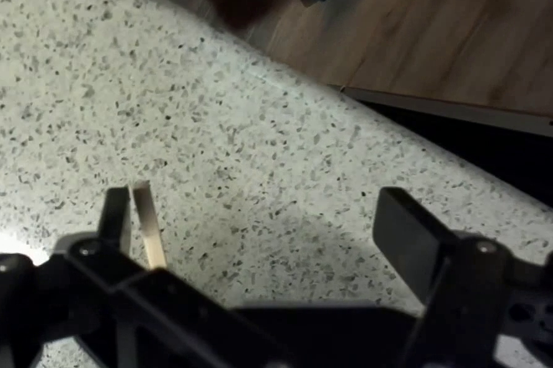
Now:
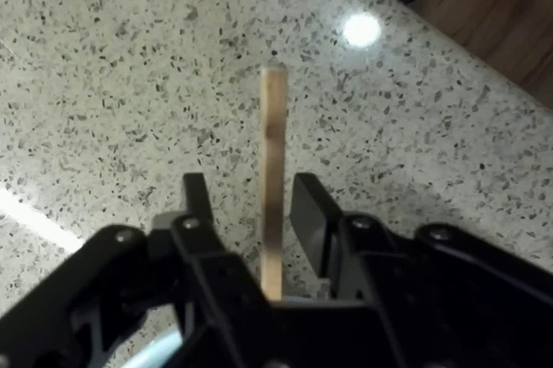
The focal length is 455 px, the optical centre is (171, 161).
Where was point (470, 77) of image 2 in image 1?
[341, 119]
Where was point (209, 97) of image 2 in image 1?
[116, 163]
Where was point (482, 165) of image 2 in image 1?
[363, 193]
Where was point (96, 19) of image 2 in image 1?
[1, 106]
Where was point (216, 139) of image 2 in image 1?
hidden
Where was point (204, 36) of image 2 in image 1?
[103, 110]
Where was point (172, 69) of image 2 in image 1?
[78, 141]
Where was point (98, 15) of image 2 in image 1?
[3, 102]
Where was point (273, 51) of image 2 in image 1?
[167, 116]
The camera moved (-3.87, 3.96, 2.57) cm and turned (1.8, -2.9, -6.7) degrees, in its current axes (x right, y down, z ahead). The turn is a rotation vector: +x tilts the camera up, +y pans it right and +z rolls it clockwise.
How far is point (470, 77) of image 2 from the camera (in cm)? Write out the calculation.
In image 1: (341, 119)
Lens distortion: small
Corrected for the turn = (341, 119) rotated by (-1.8, 2.9, 6.7) degrees = (370, 154)
Parallax in x = 370 - 470 = -100 px
Pixels from centre = 370 - 171 = 199 px
Depth = (focal length × move right - pixels from centre × move ahead) / parallax = (455 × (-3.87) - 199 × 2.57) / (-100) = (-1760.85 - 511.43) / (-100) = -2272.28 / (-100) = 22.7 cm
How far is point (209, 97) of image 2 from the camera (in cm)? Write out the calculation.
In image 1: (116, 163)
Lens distortion: small
Corrected for the turn = (116, 163) rotated by (-1.8, 2.9, 6.7) degrees = (138, 172)
Parallax in y = 172 - 97 = 75 px
Pixels from centre = 172 - 161 = 11 px
Depth = (focal length × move down - pixels from centre × move ahead) / parallax = (455 × 3.96 - 11 × 2.57) / 75 = (1801.8 - 28.27) / 75 = 1773.53 / 75 = 23.6 cm
